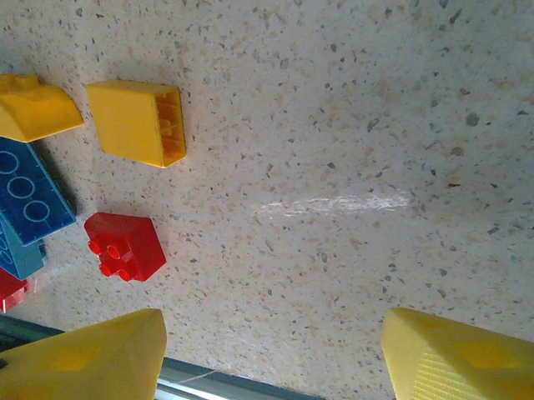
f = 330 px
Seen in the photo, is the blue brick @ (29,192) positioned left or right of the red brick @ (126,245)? Left
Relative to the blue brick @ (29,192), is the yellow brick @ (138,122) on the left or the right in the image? Right
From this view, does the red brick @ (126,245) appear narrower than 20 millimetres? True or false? False
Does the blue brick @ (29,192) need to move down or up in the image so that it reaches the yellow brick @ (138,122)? Up
